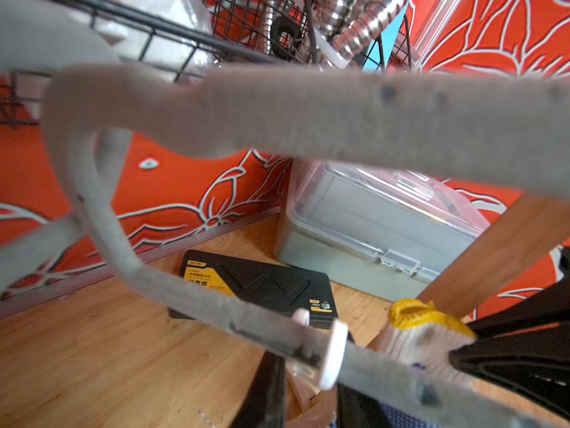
Of the point at 221,231 and the point at 342,374, the camera is farther from the point at 221,231.
Between the case located at 258,286 and the point at 303,332, the distance is 30.2 centimetres.
The camera is separated from the point at 51,326 by 27.7 centimetres.
The case located at 258,286 sits 37.1 centimetres from the camera.
The distance from the camera to the point at 303,332 is 8.0 centimetres.
The camera is separated from the point at 530,229 by 11.8 centimetres.
